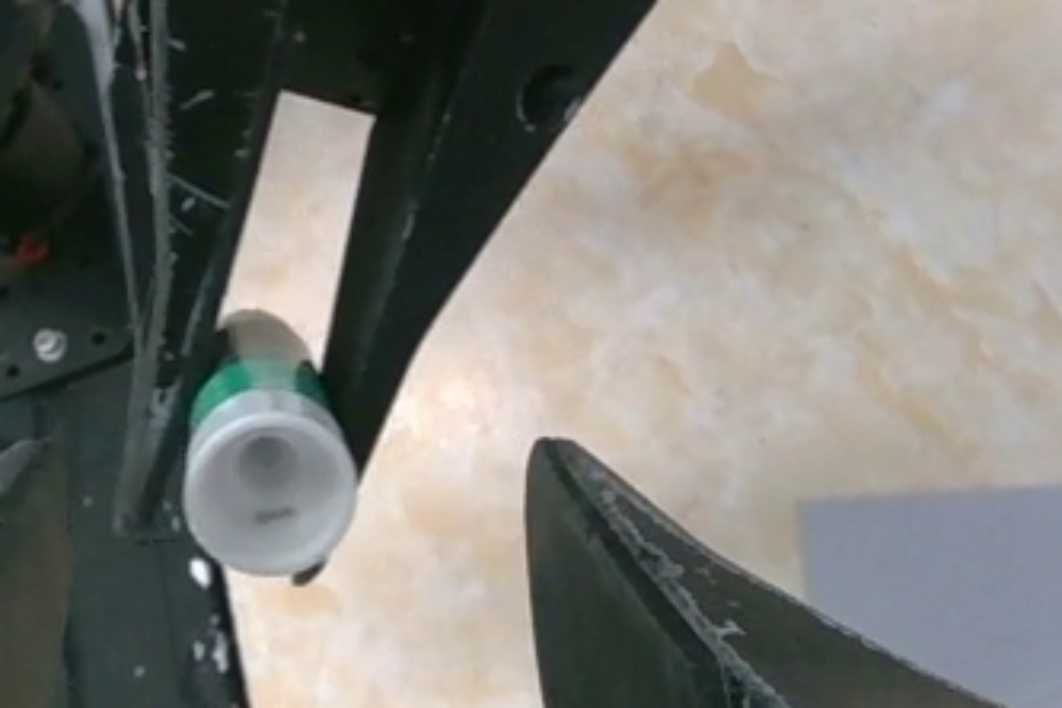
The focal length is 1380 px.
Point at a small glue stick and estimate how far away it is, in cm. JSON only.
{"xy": [269, 476], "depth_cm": 15.7}
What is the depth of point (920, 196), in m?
0.496
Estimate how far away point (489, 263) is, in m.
0.540
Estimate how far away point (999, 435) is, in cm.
45.1
